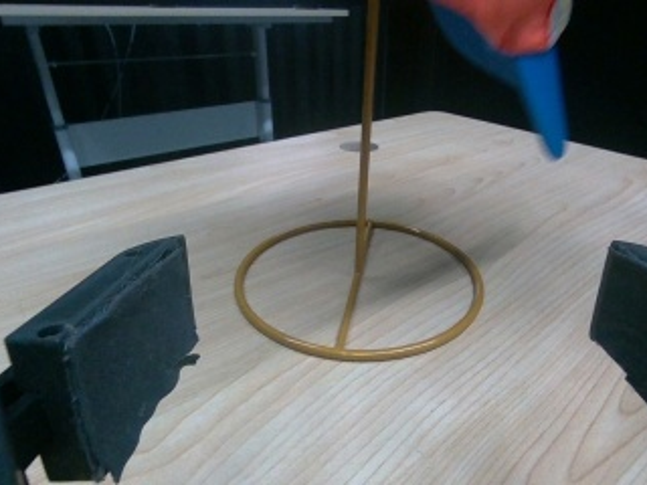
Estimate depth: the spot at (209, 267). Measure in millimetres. 308 mm.
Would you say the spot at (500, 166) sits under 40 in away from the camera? Yep.
